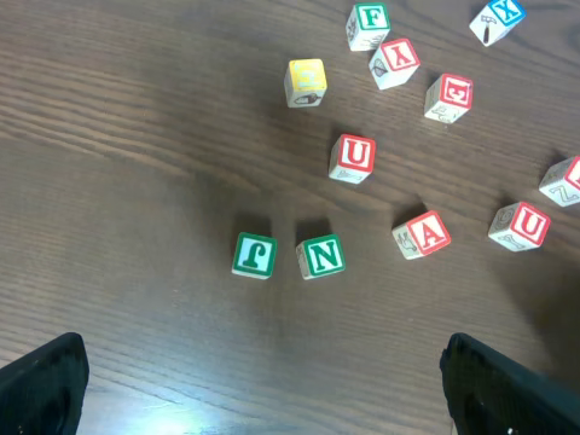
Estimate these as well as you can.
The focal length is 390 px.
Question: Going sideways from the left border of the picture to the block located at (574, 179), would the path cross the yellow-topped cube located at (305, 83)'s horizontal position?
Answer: yes

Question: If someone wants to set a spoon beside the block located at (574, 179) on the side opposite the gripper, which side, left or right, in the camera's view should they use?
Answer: right

